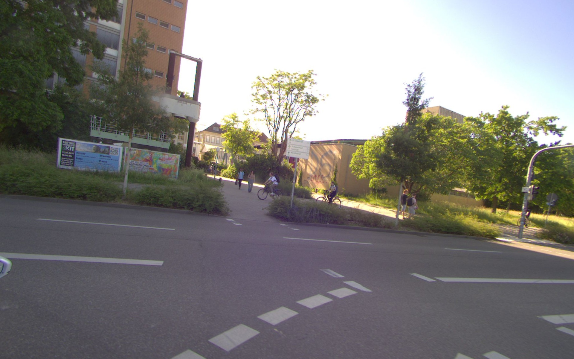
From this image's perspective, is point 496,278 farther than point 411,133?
No

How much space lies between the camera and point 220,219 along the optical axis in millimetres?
10777

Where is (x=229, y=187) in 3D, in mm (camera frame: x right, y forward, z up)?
(-4940, 24761, -3)

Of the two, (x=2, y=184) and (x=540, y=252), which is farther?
(x=540, y=252)

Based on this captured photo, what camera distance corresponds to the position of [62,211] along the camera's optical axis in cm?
837

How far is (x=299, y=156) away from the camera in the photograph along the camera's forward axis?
40.9ft

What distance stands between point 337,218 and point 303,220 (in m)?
1.74

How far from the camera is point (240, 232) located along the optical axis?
28.3 feet

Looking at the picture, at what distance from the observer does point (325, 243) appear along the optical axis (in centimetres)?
853

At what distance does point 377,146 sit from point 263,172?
77.8 feet

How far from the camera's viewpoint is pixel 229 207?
13698 millimetres

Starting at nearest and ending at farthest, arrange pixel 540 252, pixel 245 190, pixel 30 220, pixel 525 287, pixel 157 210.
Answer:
pixel 525 287
pixel 30 220
pixel 157 210
pixel 540 252
pixel 245 190

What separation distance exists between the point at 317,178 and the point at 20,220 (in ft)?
101

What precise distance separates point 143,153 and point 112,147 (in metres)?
1.73

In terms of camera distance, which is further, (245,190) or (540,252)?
(245,190)

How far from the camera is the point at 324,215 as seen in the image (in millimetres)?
12749

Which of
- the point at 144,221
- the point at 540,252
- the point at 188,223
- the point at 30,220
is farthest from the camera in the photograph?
the point at 540,252

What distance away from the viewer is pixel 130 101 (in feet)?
33.6

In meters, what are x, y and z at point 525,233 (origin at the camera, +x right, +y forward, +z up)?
(17.31, 21.50, -3.21)

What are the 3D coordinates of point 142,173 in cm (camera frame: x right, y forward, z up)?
(-882, 1786, 81)

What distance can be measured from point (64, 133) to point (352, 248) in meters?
26.0

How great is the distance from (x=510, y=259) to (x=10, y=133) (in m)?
32.6

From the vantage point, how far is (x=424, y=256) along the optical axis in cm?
856
